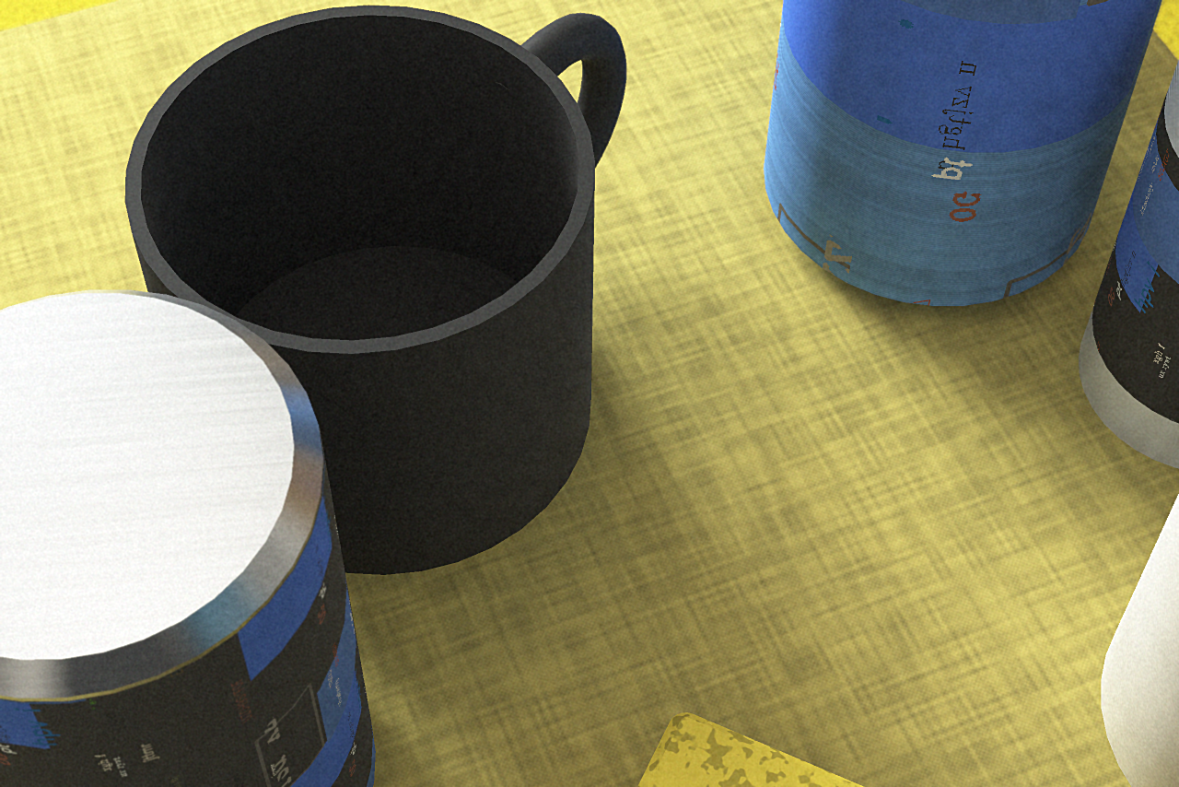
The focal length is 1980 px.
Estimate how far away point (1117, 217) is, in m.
0.473
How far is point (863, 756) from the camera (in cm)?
39.0
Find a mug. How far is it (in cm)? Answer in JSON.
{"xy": [395, 235], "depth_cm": 45.7}
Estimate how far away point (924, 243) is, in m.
0.432
